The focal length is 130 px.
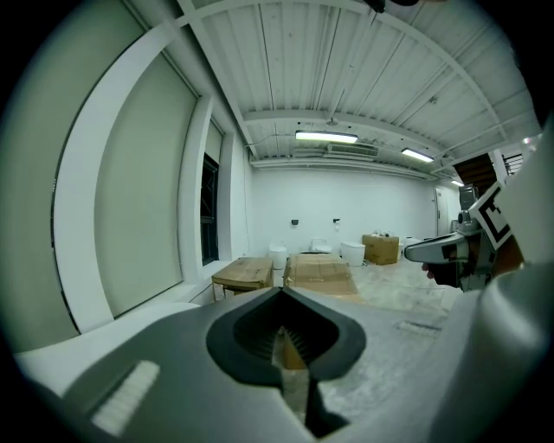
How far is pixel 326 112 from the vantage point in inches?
62.80

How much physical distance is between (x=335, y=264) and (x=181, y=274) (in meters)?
1.412

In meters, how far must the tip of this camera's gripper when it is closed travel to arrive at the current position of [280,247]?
2.643

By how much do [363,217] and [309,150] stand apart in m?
2.170

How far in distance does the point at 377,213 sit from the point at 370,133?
2025 mm

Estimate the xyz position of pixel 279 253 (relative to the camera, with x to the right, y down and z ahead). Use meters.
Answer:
(0.036, 0.637, 2.553)

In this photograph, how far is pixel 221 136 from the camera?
181.6cm

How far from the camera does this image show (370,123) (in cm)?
155.4

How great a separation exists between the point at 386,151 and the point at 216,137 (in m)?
3.648

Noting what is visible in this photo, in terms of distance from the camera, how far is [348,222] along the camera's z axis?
3.037 m

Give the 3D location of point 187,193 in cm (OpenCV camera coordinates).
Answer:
(-82.5, -26.4, 104.9)

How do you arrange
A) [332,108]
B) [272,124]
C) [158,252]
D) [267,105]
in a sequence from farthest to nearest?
1. [272,124]
2. [267,105]
3. [332,108]
4. [158,252]

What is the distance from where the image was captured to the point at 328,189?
10.148ft

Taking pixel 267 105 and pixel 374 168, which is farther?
pixel 374 168

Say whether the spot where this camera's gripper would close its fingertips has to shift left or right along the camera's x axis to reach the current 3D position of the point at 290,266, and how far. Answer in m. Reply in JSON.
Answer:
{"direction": "right", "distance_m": 0.099}

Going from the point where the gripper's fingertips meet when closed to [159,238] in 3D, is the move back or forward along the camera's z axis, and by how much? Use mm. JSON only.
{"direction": "forward", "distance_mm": 715}

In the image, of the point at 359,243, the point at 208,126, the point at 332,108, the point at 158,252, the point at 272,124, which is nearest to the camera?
the point at 158,252

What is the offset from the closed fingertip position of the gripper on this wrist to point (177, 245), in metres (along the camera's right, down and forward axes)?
(-0.933, 0.164, 0.925)

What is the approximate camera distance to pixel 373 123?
1.551m

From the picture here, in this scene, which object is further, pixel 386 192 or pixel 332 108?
pixel 386 192

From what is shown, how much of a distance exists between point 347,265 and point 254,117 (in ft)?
7.535

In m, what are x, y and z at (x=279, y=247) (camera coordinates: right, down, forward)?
(0.037, 0.544, 2.701)

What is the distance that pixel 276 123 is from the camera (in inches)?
78.34

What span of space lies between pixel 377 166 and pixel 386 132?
129.2 cm

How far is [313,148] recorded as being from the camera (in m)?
2.762

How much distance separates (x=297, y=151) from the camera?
9.171ft
